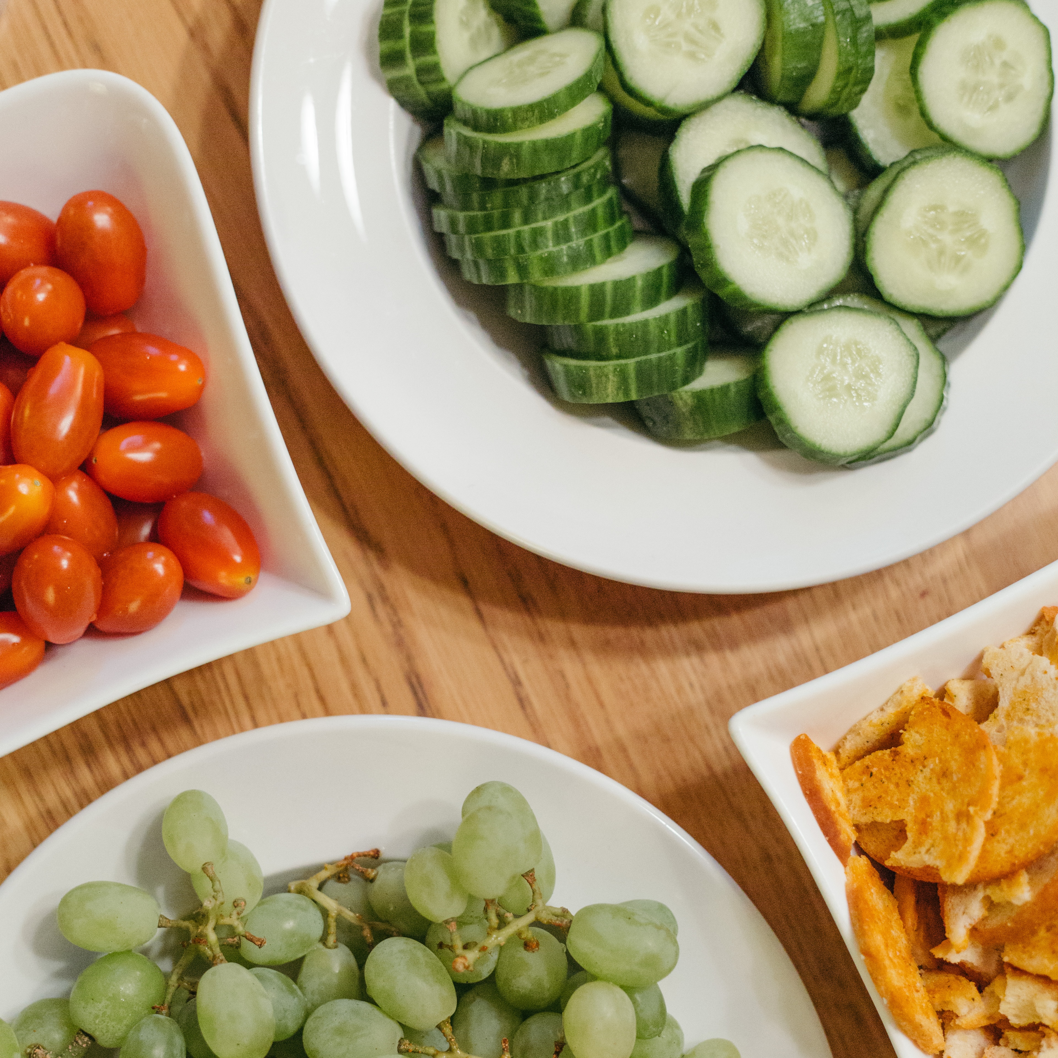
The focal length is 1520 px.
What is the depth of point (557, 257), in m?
0.351
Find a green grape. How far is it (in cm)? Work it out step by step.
Position in the image: (621, 946)
Edges: (569, 927), (675, 964)
Size in the image = √((675 − 569)² + (964 − 927)²) = 112 px
Actual size ≈ 2.4 cm
Depth = focal length × actual size ÷ size in the image = 1520 × 2.4 ÷ 112 = 32.6 cm
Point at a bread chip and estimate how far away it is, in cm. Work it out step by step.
Position in the image: (931, 789)
Edges: (929, 698), (944, 880)
Size in the image = √((944 − 929)² + (880 − 698)²) = 183 px
Actual size ≈ 4.2 cm
Depth = focal length × actual size ÷ size in the image = 1520 × 4.2 ÷ 183 = 34.9 cm
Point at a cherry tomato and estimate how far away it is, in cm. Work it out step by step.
Position in the image: (58, 410)
Edges: (41, 472), (76, 347)
Size in the image = √((76 − 41)² + (472 − 347)²) = 130 px
Actual size ≈ 2.8 cm
Depth = focal length × actual size ÷ size in the image = 1520 × 2.8 ÷ 130 = 32.7 cm
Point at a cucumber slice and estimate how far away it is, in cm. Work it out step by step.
Position in the image: (604, 286)
Edges: (509, 313), (680, 262)
Size in the image = √((680 − 509)² + (313 − 262)²) = 178 px
Actual size ≈ 4.2 cm
Depth = focal length × actual size ÷ size in the image = 1520 × 4.2 ÷ 178 = 35.9 cm
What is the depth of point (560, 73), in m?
0.348
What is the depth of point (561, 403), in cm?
37.0
